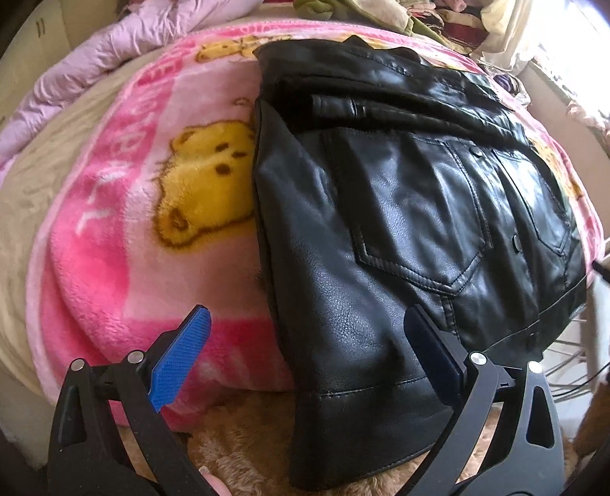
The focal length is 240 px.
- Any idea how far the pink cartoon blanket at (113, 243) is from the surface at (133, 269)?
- 0.033 meters
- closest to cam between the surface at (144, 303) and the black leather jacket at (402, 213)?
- The surface at (144, 303)
